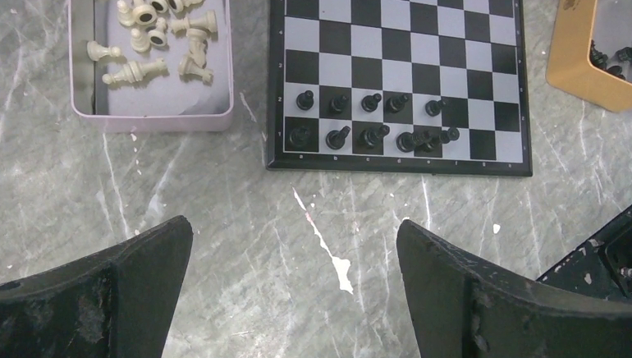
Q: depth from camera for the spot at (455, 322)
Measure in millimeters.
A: I'd estimate 91 millimeters.
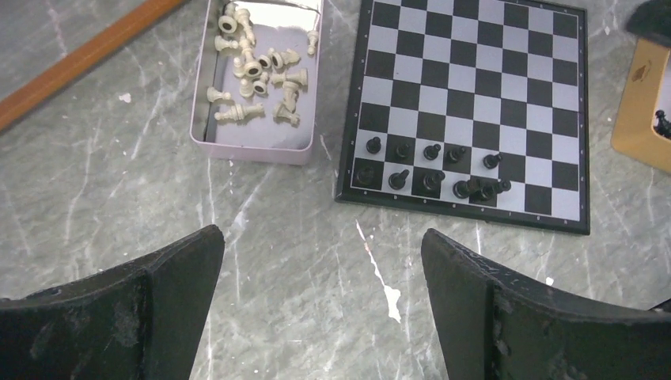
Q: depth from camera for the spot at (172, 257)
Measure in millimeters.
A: I'd estimate 104 millimeters.
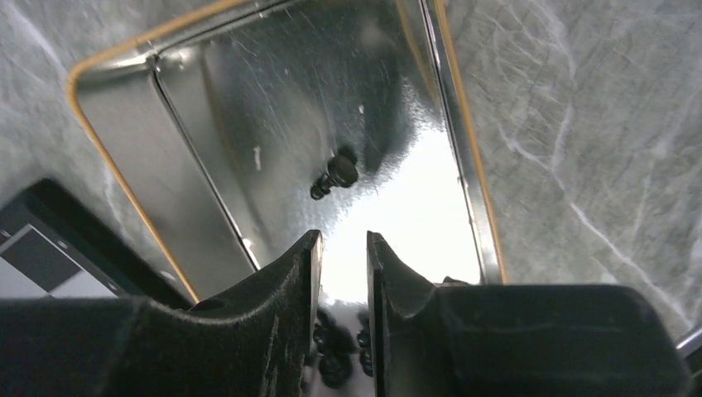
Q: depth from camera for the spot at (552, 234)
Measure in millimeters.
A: I'd estimate 178 millimeters.
